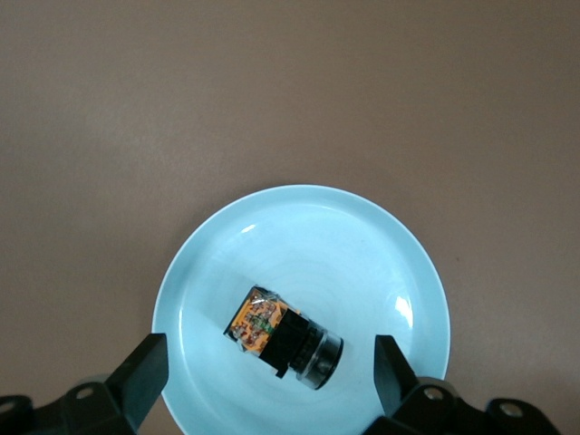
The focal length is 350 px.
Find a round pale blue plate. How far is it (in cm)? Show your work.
Position in the image: (319, 245)
Edges: (155, 310), (447, 310)
Apparent size = 447 - 155 = 292 px
Real size ~ 18.4 cm
Distance from the camera = focal length * real size / apparent size = 350 * 18.4 / 292 = 22.1 cm
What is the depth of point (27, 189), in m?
0.231
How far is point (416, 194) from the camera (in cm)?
25.1
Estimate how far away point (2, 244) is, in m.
0.227
